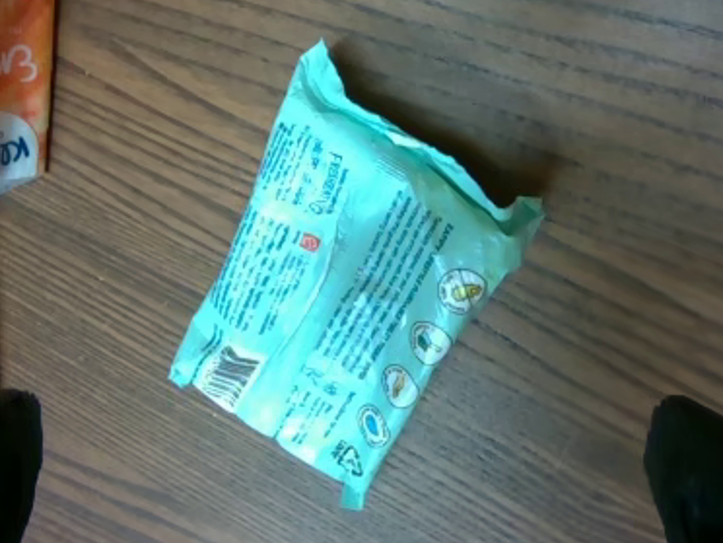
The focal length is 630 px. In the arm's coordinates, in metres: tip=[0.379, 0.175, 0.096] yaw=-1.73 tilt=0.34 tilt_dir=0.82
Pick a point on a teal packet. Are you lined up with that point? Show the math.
Teal packet: pixel (378, 246)
Going straight down, the gripper lands at: (426, 270)
Gap right in the image: about -0.014 m
Gap up in the image: about 0.003 m
Image right, in the arm's axes = (cos(yaw), sin(yaw)) = (cos(-1.73), sin(-1.73)) = (-0.159, -0.987)
Image up, in the arm's axes = (-sin(yaw), cos(yaw)) = (0.987, -0.159)
Move = gap right * image right + gap up * image up = -0.014 * (-0.159, -0.987) + 0.003 * (0.987, -0.159) = (0.005, 0.013) m
New position = tip + move = (0.379, 0.175) + (0.005, 0.013) = (0.384, 0.188) m
Length of the move = sqrt(0.005^2 + 0.013^2) = 0.014 m
Lined up (within 0.02 m)? 0.014 < 0.02, so yes
